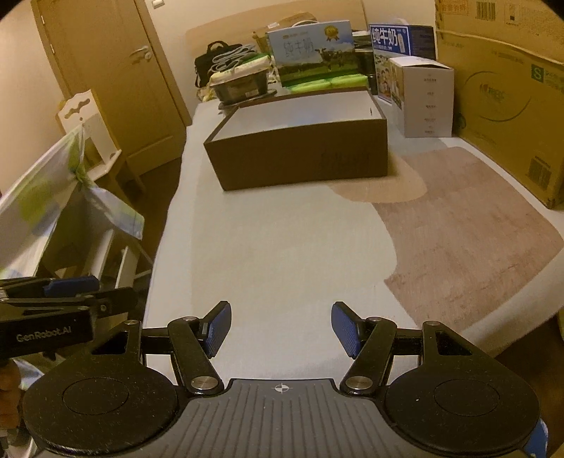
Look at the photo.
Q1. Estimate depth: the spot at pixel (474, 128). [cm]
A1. 44.9 centimetres, roughly.

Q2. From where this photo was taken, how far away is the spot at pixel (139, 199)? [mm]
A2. 1697 millimetres, roughly.

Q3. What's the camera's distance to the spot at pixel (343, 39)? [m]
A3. 0.647 metres from the camera.

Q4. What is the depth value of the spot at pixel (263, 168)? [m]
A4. Estimated at 0.492 metres.

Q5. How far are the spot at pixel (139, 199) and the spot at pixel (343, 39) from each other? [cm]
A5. Looks like 165.4 centimetres.

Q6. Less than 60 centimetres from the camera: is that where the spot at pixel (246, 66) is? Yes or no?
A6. no

